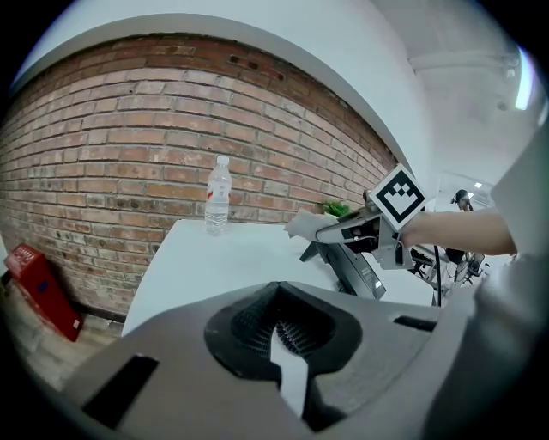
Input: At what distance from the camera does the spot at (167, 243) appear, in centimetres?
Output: 26.8cm
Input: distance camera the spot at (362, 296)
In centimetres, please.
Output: 19.7cm
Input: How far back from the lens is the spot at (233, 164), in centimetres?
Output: 43.2cm
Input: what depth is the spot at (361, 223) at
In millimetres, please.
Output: 177mm
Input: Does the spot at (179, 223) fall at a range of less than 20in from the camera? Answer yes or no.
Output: yes
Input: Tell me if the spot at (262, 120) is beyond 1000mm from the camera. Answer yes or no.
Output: no
